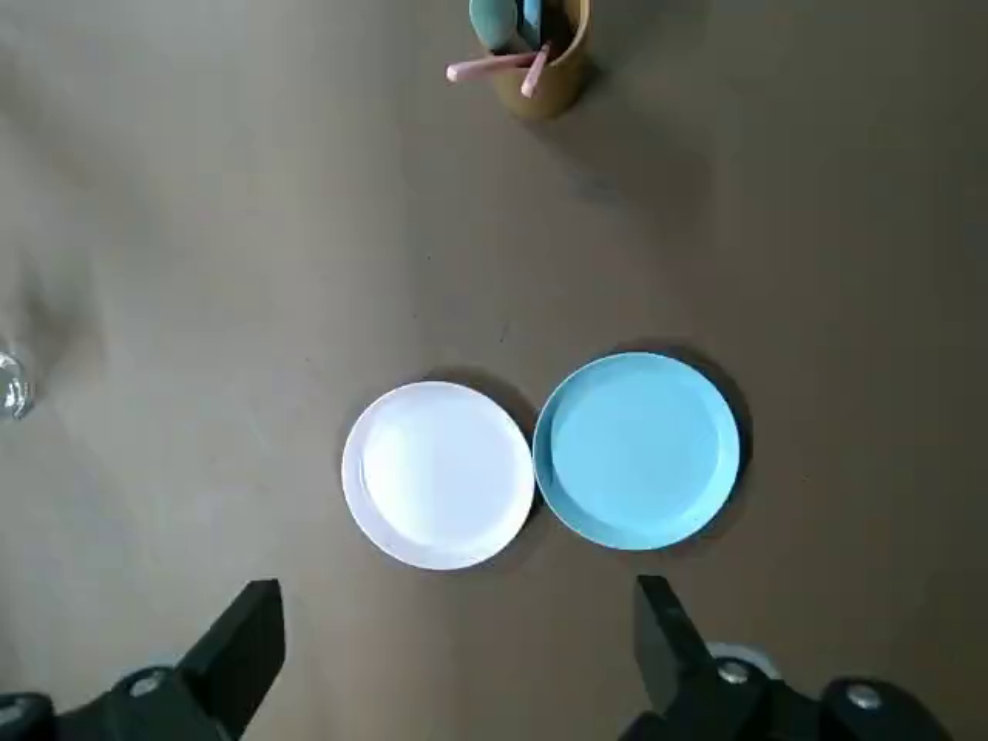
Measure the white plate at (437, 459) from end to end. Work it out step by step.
Physical span ≈ 18.3 cm
Edges: (343, 475), (533, 475)
Span in pixels = 533 − 343 = 190 px
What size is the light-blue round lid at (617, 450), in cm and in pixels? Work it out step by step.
Physical span ≈ 18.4 cm
Edges: (533, 450), (738, 450)
Span in pixels = 738 − 533 = 205 px
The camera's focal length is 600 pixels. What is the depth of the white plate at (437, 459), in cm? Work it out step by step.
Depth = focal length × physical span ÷ span in pixels = 600 × 18.3 ÷ 190 = 57.8 cm
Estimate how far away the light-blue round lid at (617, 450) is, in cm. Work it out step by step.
Depth = focal length × physical span ÷ span in pixels = 600 × 18.4 ÷ 205 = 53.9 cm
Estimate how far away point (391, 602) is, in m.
0.606
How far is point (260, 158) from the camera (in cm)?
55.4
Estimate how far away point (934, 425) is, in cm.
52.0
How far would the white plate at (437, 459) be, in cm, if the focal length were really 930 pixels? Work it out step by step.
Depth = focal length × physical span ÷ span in pixels = 930 × 18.3 ÷ 190 = 89.6 cm
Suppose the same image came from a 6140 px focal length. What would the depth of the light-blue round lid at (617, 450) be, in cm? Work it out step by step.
Depth = focal length × physical span ÷ span in pixels = 6140 × 18.4 ÷ 205 = 551.1 cm
